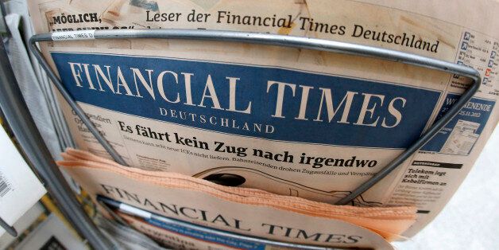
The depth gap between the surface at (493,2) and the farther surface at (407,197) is 4 inches.
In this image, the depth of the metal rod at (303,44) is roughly 10 inches.
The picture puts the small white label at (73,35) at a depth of 12 inches.
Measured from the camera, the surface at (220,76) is 11 inches away.
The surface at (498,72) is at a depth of 11 inches.
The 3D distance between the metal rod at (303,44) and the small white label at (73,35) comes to 8 inches.
